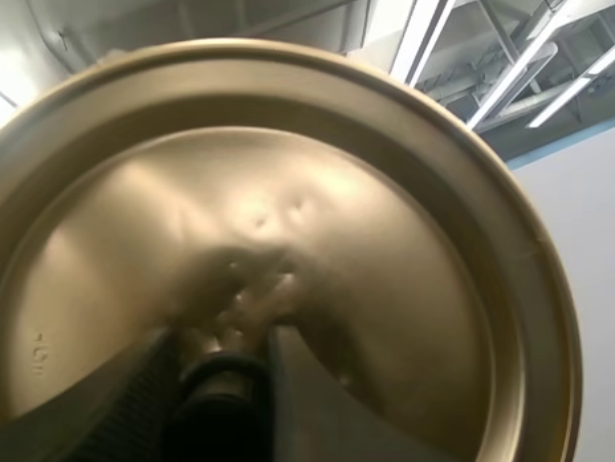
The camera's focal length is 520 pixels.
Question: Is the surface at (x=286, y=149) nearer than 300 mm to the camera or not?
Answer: yes

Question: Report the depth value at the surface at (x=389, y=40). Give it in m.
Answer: about 3.165 m

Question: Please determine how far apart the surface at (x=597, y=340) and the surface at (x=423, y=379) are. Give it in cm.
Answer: about 49.8 cm

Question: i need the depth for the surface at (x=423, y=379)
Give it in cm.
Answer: about 14.6 cm

